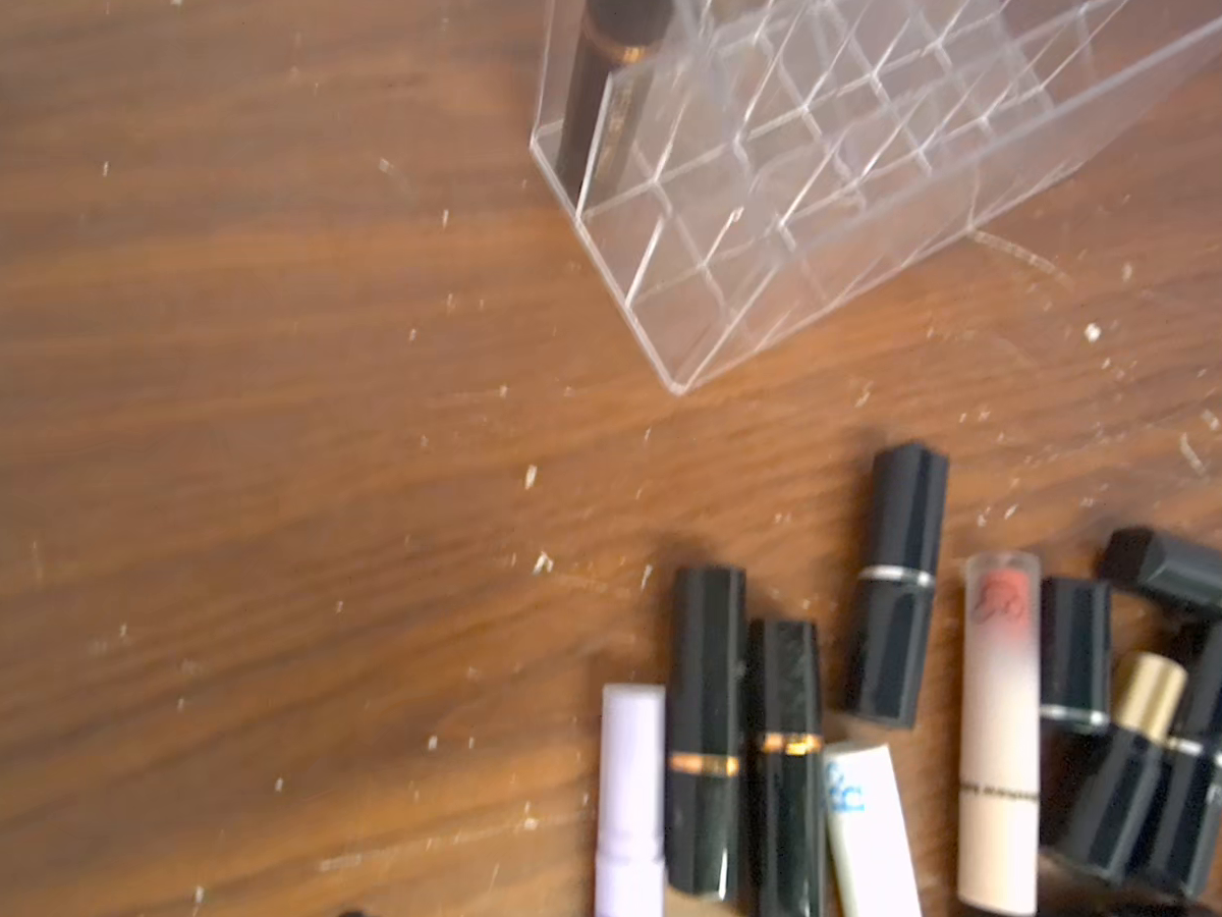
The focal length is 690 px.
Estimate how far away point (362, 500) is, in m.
0.193
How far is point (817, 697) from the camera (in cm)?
18.4
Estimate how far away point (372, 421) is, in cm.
19.7
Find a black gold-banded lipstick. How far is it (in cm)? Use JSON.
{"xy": [706, 688], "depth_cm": 18.1}
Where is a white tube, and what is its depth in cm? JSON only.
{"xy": [863, 790], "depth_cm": 18.2}
